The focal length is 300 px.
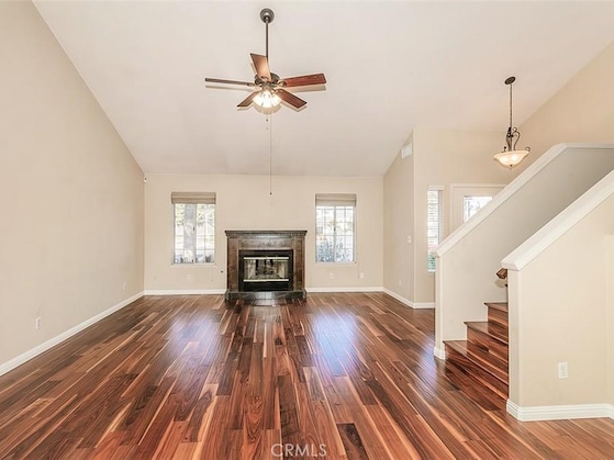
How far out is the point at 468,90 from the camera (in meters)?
4.59

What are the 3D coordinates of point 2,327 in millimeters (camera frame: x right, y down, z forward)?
(-2867, 919, 2734)

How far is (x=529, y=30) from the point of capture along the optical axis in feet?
12.2

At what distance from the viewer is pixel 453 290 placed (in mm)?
3311

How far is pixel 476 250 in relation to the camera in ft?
10.9

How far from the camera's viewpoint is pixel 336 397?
2430 mm

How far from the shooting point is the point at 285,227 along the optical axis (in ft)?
22.1

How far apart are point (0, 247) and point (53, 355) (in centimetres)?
129

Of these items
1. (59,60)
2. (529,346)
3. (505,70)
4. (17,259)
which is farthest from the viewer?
(505,70)

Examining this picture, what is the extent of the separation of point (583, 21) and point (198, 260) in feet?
23.2

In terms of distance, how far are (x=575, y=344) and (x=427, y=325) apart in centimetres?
217

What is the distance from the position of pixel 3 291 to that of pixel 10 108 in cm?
177

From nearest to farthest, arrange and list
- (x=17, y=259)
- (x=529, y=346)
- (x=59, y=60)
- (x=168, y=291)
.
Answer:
(x=529, y=346) → (x=17, y=259) → (x=59, y=60) → (x=168, y=291)

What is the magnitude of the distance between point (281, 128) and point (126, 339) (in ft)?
12.8

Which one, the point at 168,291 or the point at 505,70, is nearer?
the point at 505,70

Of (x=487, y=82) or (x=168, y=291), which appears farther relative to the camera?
(x=168, y=291)

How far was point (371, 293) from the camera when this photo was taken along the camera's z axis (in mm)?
6612

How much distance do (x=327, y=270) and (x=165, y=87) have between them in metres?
4.63

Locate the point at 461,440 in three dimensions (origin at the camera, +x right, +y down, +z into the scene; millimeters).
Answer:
(986, 1348, 1974)

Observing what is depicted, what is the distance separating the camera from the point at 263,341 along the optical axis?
3.68 meters

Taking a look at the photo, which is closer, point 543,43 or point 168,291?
point 543,43

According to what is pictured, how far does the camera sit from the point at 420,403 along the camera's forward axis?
239 centimetres

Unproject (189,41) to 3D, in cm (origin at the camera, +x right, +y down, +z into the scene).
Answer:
(-141, -226, 356)
